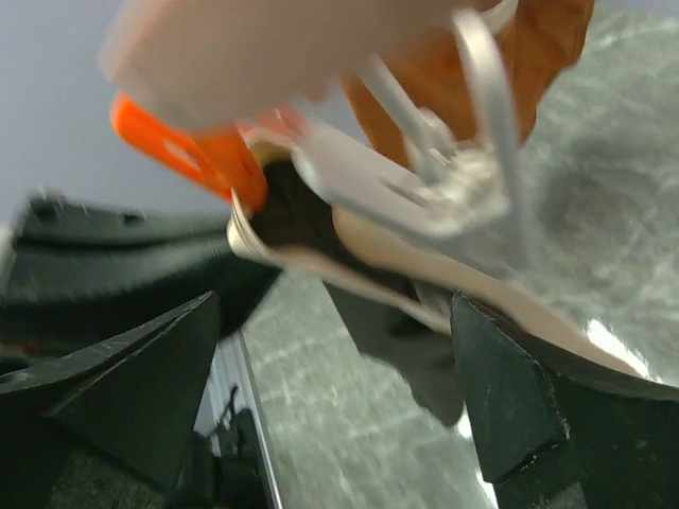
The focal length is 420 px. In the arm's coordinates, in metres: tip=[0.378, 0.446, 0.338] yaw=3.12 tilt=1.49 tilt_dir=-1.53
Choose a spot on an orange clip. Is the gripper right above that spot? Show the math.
Orange clip: at (218, 161)
Spot straight below the gripper: (435, 360)
Error right in the image ≈ -0.004 m
Error up in the image ≈ 0.031 m
Image right, in the arm's axes = (cos(yaw), sin(yaw)) = (cos(3.12), sin(3.12)) = (-1.000, 0.022)
Image up, in the arm's axes = (-sin(yaw), cos(yaw)) = (-0.022, -1.000)
Move = error right × image right + error up × image up = -0.004 × (-1.000, 0.022) + 0.031 × (-0.022, -1.000) = (0.003, -0.031) m
Target = tip + move = (0.378, 0.446) + (0.003, -0.031) = (0.381, 0.415) m
Distance to move = √(0.003² + (-0.031)²) = 0.031 m
Lined up (within 0.02 m)? 0.031 ≥ 0.02, so no
